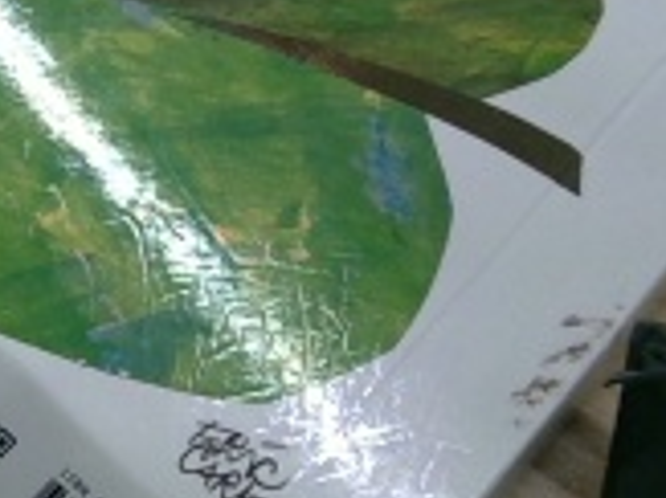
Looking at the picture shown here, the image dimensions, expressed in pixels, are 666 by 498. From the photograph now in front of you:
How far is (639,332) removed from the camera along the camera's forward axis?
3.56 inches

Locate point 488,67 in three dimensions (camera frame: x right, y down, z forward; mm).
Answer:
(20, -24, 128)

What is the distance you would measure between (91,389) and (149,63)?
0.051 metres

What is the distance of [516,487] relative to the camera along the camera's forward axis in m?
0.110

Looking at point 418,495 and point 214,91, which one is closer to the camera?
point 418,495

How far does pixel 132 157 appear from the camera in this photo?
121 millimetres

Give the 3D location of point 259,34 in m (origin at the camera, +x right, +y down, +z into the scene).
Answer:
(-0.011, -0.031, 0.132)

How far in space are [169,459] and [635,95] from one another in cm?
7.6

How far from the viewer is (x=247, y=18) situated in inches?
5.26

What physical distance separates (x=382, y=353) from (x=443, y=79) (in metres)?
0.041

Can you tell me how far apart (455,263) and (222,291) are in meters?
0.029

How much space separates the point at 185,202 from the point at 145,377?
0.99 inches

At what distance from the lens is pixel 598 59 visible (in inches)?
5.06

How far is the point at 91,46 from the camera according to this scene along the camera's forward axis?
0.427 ft

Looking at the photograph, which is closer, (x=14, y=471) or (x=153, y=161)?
(x=14, y=471)

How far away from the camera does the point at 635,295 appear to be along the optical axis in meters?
0.111

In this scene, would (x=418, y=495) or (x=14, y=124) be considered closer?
(x=418, y=495)

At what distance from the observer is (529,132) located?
12.3cm

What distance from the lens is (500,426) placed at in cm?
10.4

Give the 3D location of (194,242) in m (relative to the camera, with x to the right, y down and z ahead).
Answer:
(-0.018, -0.001, 0.114)

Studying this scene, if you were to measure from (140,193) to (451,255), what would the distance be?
4.1 cm
